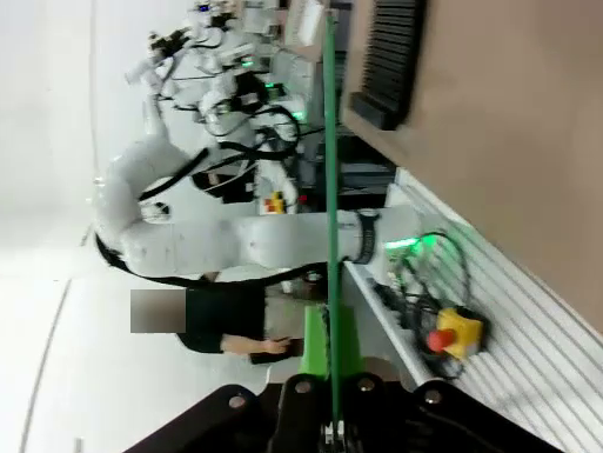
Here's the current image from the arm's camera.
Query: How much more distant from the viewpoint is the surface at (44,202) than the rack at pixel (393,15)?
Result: Approximately 437 cm.
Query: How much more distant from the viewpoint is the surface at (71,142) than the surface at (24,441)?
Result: Approximately 249 cm.
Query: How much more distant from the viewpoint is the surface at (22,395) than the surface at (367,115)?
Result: Approximately 189 cm.
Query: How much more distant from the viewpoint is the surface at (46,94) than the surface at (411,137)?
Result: Approximately 371 cm.
